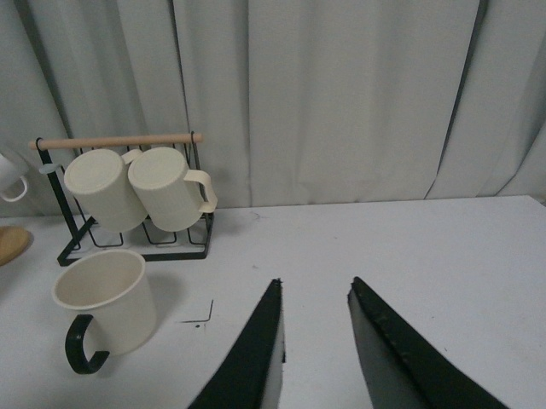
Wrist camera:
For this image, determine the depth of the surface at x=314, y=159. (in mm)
598
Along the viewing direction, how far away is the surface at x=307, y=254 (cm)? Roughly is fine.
53
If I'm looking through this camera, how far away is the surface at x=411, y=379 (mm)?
63
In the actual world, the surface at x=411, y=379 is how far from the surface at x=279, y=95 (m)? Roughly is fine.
0.50
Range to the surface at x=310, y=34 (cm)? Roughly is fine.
47
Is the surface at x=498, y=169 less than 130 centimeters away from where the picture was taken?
Yes.
